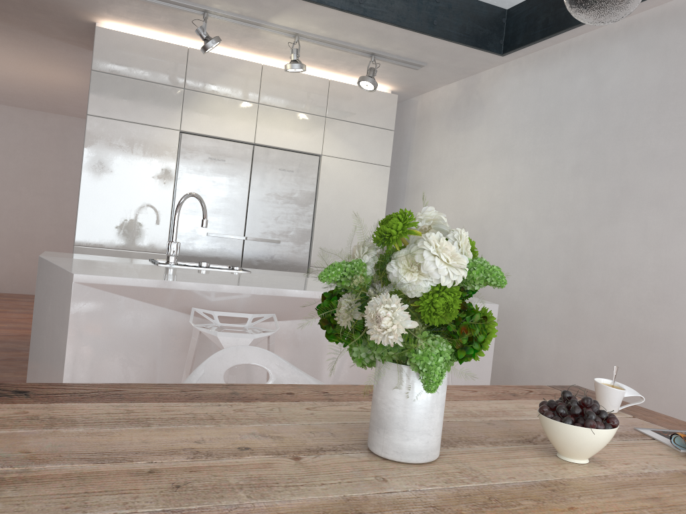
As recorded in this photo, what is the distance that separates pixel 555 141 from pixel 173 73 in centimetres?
271

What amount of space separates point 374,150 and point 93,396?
406 cm

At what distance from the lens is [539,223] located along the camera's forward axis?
3724 mm

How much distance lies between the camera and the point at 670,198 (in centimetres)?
290

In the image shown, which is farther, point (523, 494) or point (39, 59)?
point (39, 59)

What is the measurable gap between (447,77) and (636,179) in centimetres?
200

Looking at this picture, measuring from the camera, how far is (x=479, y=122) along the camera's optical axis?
14.4 ft

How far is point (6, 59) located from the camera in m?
5.55

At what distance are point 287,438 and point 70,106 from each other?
761cm

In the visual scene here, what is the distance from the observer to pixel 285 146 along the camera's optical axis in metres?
4.71

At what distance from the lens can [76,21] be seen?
4256 millimetres

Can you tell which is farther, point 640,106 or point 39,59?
point 39,59

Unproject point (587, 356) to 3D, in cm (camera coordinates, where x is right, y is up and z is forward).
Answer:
(135, -55, 328)

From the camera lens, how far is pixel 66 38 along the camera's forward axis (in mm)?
4693

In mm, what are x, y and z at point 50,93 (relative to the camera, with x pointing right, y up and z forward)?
(-3367, 1886, 6841)

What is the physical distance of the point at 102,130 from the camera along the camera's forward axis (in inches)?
164

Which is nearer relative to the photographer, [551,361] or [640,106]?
[640,106]

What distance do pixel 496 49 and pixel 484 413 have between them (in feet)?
10.5

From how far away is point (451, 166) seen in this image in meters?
4.69

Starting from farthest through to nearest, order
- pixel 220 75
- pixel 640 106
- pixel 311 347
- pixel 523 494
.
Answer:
pixel 220 75, pixel 640 106, pixel 311 347, pixel 523 494

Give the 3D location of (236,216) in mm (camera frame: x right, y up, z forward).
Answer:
(-822, 314, 4597)

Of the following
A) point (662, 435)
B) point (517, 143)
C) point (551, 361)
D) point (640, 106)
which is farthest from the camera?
point (517, 143)

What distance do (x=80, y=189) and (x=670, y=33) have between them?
3.72 m
